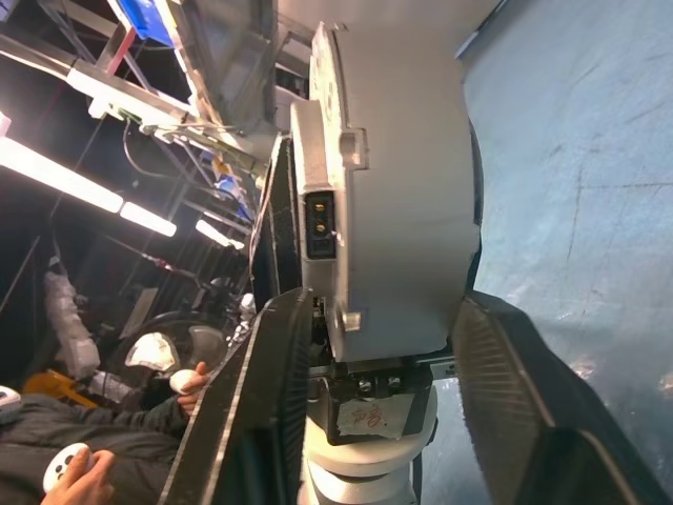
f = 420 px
Please tell me the depth of the point at 596,84 as seen from the camera. Roughly is fine.
30 centimeters.
Distance, the point at 596,84 to the housing at 388,209? Roughly is fine.
31 centimeters.
Tell me the distance between the point at 239,356 and the point at 319,66. Roughly is fine.
7 centimeters.
If I'm looking through this camera, how far away is the housing at 388,209? Roughly is fine.
8 centimeters.
Guess how far the point at 611,228 is from the lens. Roughly is fine.
22 centimeters.
Range to the point at 319,66? Roughly is fine.
9 centimeters.
